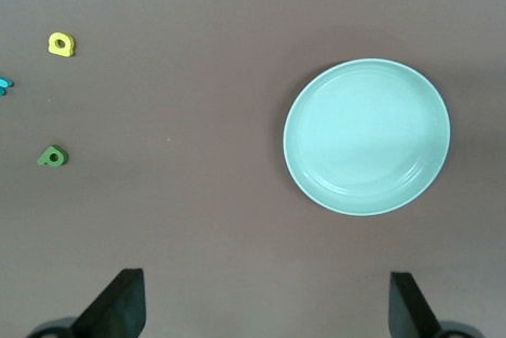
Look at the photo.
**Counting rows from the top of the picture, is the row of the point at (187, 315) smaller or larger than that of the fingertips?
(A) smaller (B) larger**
(B) larger

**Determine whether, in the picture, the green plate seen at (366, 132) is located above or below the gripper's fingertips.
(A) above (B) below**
(A) above

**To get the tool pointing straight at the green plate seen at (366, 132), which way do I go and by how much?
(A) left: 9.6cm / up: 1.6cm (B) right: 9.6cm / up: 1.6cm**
(B) right: 9.6cm / up: 1.6cm

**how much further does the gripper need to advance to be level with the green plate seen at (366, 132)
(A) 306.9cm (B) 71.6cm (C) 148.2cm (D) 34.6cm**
(D) 34.6cm

